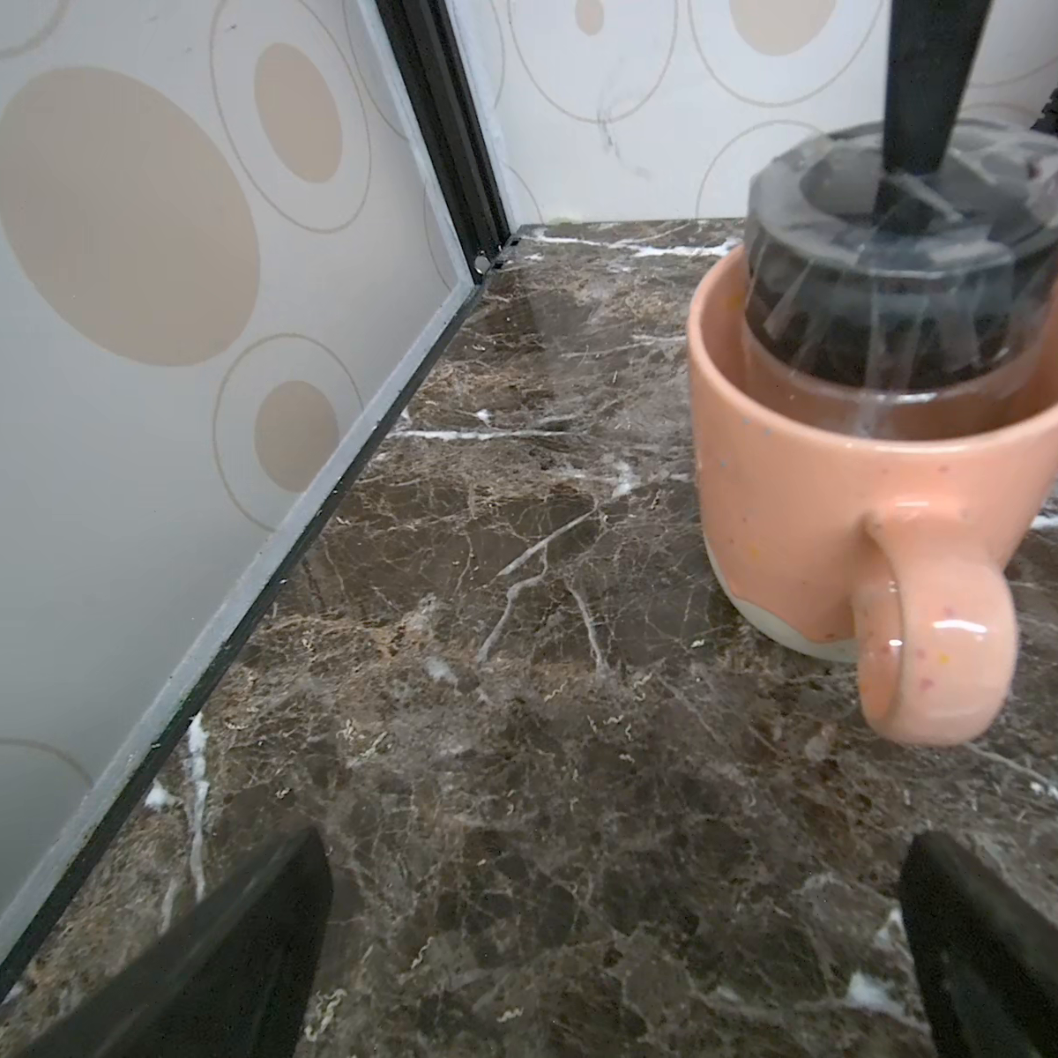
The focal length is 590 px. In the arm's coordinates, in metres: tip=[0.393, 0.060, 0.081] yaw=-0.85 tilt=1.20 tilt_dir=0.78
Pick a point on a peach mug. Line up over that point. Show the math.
Peach mug: pixel (871, 495)
Going straight down, the gripper lands at: (656, 944)
Error right in the picture: about 0.054 m
Error up in the picture: about 0.055 m
Picture right, in the arm's axes = (cos(yaw), sin(yaw)) = (cos(-0.85), sin(-0.85)) = (0.660, -0.751)
Picture up, in the arm's axes = (-sin(yaw), cos(yaw)) = (0.751, 0.660)
Move = error right * picture right + error up * picture up = 0.054 * (0.660, -0.751) + 0.055 * (0.751, 0.660) = (0.077, -0.004) m
Goal = tip + move = (0.393, 0.060) + (0.077, -0.004) = (0.470, 0.056) m
Length of the move = sqrt(0.077^2 + (-0.004)^2) = 0.077 m
Lined up before the move (within 0.02 m)? 0.077 >= 0.02, so no
